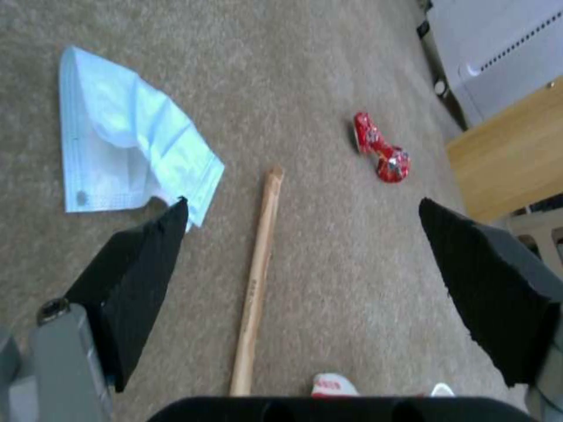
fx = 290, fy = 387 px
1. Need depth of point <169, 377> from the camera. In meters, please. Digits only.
0.205
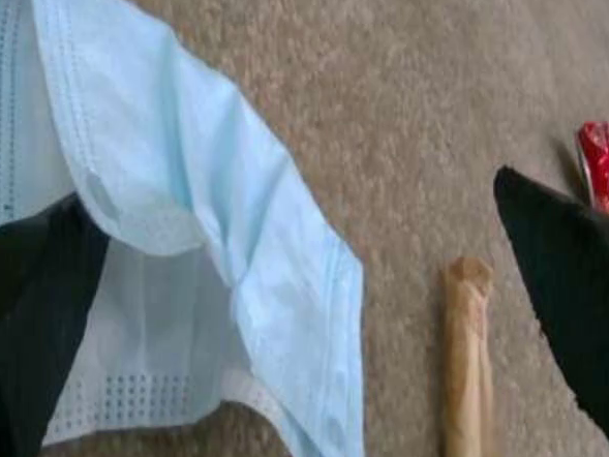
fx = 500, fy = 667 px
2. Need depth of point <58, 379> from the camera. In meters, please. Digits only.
0.091
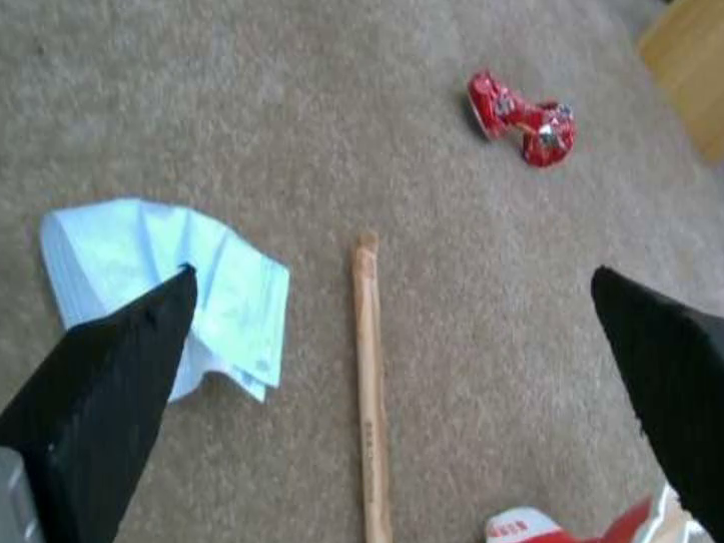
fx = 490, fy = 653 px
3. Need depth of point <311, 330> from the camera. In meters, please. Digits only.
0.318
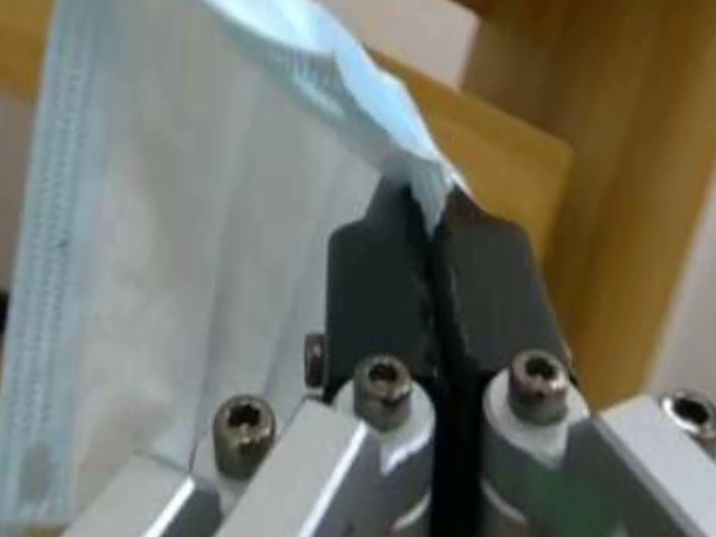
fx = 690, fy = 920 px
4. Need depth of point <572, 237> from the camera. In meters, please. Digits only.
0.635
